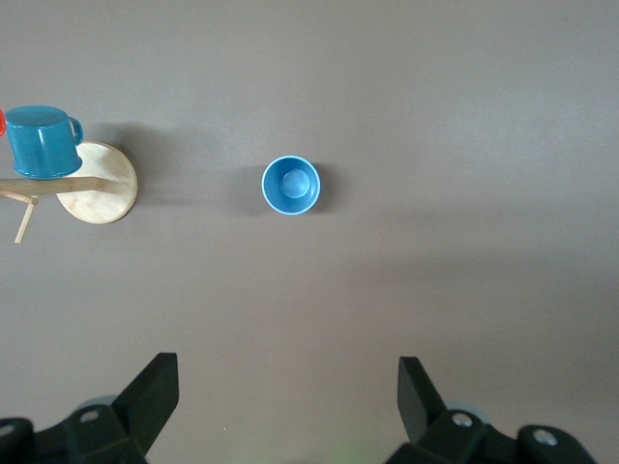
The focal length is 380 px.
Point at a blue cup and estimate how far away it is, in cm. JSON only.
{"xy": [45, 135], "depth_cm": 44.4}
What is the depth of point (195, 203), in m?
0.61
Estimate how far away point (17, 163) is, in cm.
45.5
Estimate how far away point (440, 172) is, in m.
0.60
